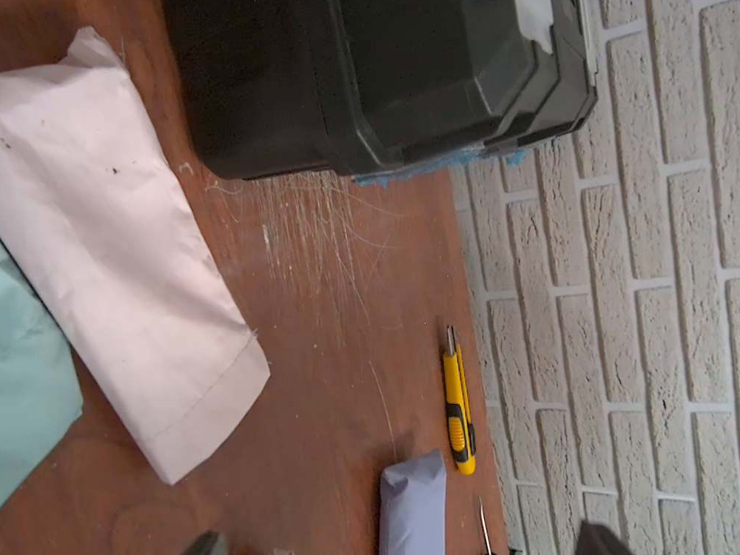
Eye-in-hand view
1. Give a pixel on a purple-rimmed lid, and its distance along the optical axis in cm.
No purple-rimmed lid in view, so I can't say.
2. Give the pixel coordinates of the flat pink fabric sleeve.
x=78, y=234
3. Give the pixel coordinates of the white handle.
I can't see the white handle here.
